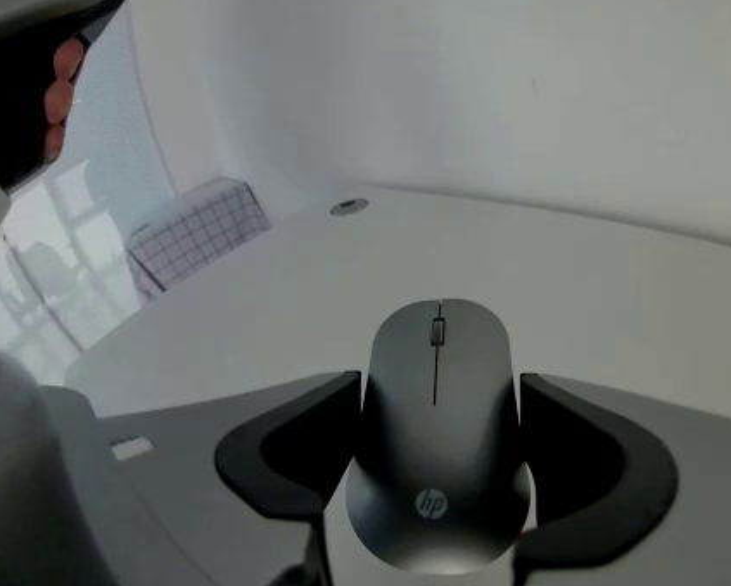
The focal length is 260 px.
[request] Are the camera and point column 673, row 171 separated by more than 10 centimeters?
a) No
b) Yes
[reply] b
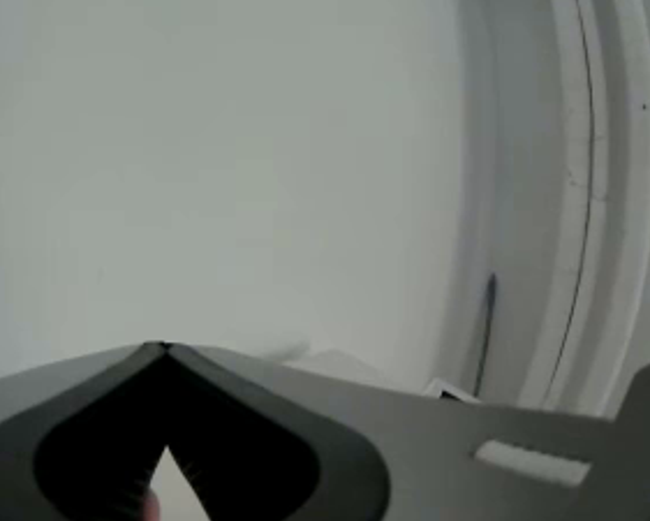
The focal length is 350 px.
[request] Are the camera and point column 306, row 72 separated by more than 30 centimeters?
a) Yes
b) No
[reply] a
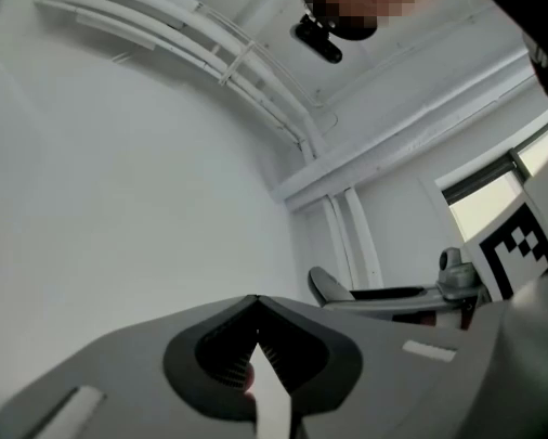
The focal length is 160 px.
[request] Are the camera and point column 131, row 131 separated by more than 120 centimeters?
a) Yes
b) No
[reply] b
